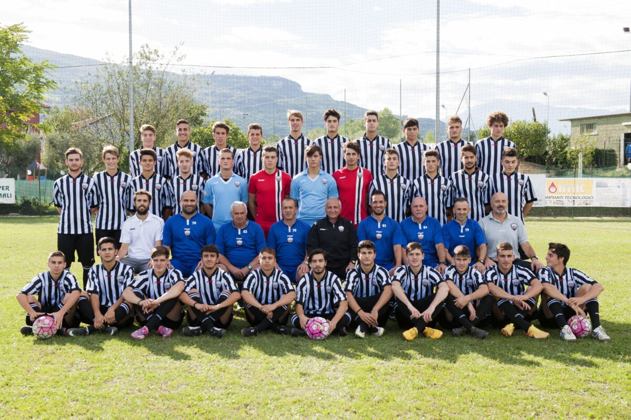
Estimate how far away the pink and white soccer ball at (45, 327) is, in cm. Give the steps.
Edges: (31, 328), (56, 328)
Physical size ~ 22.6 cm
Size in pixels = 56 - 31 = 25 px
Focal length ~ 530 px
Depth = focal length * physical size / size in pixels = 530 * 22.6 / 25 = 479.1 cm
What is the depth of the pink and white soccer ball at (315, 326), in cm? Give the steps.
Edges: (305, 328), (329, 328)
Physical size ~ 22.4 cm
Size in pixels = 329 - 305 = 24 px
Depth = focal length * physical size / size in pixels = 530 * 22.4 / 24 = 494.7 cm
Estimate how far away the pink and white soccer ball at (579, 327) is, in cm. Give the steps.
Edges: (567, 324), (591, 324)
Physical size ~ 22.1 cm
Size in pixels = 591 - 567 = 24 px
Depth = focal length * physical size / size in pixels = 530 * 22.1 / 24 = 488.0 cm
